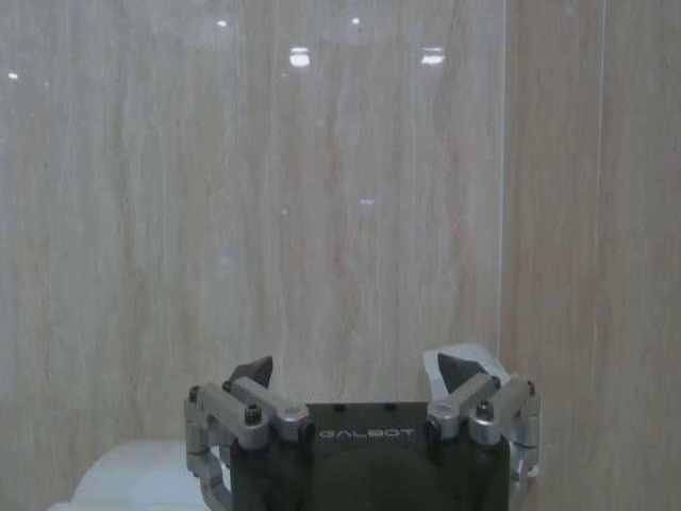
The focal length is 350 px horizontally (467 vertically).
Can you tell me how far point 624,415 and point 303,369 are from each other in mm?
449

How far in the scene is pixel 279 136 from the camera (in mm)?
599

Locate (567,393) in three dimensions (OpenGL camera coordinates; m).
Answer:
(0.258, -0.114, -0.394)

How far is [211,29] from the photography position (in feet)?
1.962

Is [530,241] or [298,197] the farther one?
[298,197]

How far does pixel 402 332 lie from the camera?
1.976 ft

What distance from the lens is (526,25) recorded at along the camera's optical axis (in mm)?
503

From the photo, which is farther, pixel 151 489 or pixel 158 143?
pixel 158 143

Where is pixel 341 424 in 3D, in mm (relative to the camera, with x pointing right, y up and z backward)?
(-1, -47, -134)

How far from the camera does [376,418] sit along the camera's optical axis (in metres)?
0.136

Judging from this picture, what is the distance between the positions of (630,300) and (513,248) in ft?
0.792

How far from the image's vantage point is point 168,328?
62.7 centimetres

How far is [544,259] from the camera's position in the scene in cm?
45.1

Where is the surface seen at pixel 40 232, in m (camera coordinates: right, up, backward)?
(-0.561, 0.041, -0.633)

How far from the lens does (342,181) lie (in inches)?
23.51

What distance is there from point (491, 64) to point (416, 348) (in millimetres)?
382

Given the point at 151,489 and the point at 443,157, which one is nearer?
the point at 151,489

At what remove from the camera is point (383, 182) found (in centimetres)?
59.3

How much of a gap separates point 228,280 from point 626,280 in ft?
1.828

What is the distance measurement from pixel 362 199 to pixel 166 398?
0.449m

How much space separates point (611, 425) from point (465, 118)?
0.395m
